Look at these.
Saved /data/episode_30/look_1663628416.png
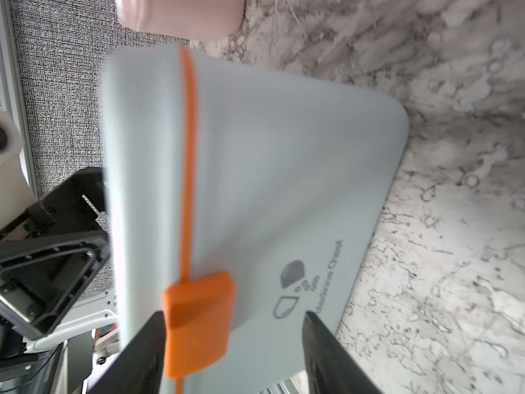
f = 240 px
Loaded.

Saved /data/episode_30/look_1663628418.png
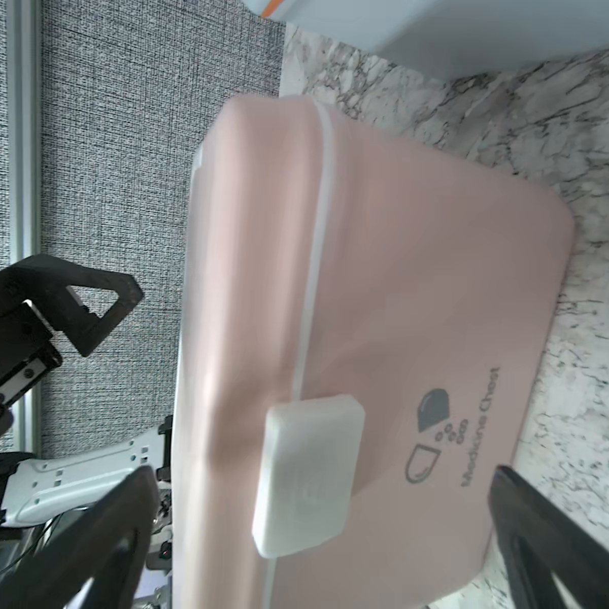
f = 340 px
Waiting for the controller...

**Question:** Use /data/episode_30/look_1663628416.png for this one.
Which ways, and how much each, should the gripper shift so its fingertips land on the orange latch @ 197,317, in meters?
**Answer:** 0.015m left, then 0.004m up, then 0.001m forward

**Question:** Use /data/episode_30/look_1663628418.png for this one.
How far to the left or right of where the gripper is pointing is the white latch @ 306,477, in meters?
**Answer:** 0.006m left

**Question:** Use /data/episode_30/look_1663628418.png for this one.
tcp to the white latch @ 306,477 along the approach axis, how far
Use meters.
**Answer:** 0.009m

